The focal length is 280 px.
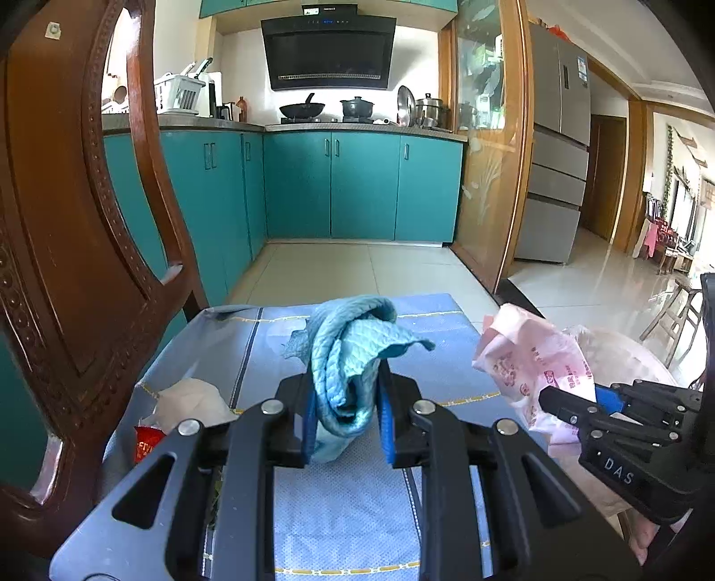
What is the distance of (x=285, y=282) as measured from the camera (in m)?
1.368

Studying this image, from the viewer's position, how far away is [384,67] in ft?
5.053

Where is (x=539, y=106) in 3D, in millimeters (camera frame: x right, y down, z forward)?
(1279, -1205, 1175)

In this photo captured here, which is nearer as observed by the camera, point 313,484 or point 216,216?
point 313,484

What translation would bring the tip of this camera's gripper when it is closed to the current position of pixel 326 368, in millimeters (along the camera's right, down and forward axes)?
(-6, -8, -41)

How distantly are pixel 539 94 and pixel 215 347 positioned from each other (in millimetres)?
2151

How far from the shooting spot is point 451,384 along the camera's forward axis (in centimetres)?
27.8

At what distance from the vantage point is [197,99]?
2.507 feet

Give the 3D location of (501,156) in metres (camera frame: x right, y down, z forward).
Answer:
(0.804, -0.684, 1.143)

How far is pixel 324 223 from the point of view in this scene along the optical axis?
5.806 ft

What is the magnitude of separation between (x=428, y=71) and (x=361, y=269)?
1779 millimetres

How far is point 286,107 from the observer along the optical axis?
155.4 centimetres

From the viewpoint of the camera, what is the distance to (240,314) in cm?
39.6

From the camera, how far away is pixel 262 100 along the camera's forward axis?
5.752ft

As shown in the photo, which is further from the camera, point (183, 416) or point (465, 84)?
point (465, 84)

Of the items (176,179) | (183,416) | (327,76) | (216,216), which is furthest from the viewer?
(327,76)

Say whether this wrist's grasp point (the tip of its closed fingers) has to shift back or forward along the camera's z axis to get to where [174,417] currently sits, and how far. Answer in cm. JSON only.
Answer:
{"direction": "forward", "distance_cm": 3.7}

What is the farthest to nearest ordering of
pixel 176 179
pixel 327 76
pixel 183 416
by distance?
pixel 327 76
pixel 176 179
pixel 183 416

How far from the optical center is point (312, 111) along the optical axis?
5.142 ft

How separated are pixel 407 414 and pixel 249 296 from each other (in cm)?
125.0

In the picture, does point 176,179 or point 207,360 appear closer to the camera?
point 207,360

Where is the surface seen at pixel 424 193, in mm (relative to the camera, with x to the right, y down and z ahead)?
(510, -619, 1678)

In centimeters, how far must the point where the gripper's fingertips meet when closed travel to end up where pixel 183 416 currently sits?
14.7

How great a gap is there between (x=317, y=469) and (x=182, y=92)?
3.630ft

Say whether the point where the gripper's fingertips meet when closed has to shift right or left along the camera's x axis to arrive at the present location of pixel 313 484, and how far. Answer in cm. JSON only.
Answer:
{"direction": "left", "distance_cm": 2.8}

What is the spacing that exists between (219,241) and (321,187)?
32.93 inches

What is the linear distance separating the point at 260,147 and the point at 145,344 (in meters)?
1.556
